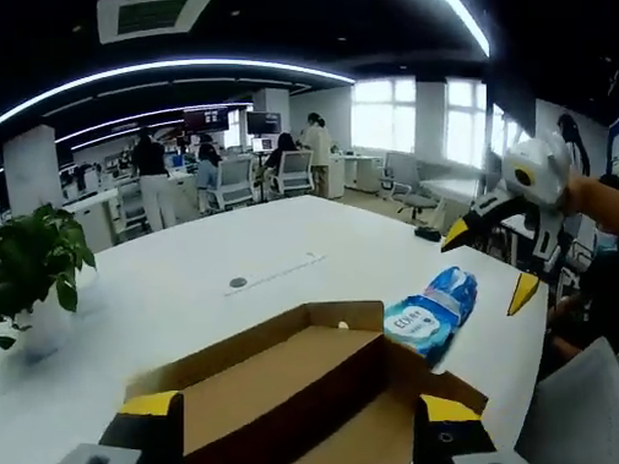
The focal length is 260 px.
I'd like the distance from the camera to the spot at x=178, y=154. Use mm. Just the number.
4767
distance from camera to the white table seen at x=204, y=260? Use mm. Just the number.
663
What is the true 3D distance from the brown cardboard shoe box seen at x=300, y=420 to the white table seen at x=204, y=260? Use mm. Just the number.
546
What is the depth value of the brown cardboard shoe box seen at x=300, y=420? Use mm. Just the number.
210
How far off is the spot at x=425, y=198 from the spot at x=178, y=154? Use mm. Just the number.
4675
Tell which is farther away: the spot at x=206, y=229 or the spot at x=210, y=388.
spot at x=206, y=229
